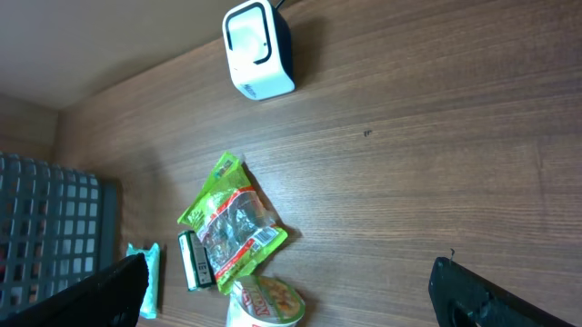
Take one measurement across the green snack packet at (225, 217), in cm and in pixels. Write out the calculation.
True size ≈ 15.4 cm
Edge pixels: (204, 184), (256, 266)
Size in pixels = √((256 − 204)² + (266 − 184)²) = 97 px
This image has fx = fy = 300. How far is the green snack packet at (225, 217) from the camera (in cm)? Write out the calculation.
Distance = focal length × true size / size in pixels = 300 × 15.4 / 97 = 47.6 cm
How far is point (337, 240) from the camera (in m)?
0.38
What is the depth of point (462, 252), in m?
0.31
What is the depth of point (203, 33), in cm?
57.0
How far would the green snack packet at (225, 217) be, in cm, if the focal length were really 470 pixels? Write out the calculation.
Distance = focal length × true size / size in pixels = 470 × 15.4 / 97 = 74.6 cm
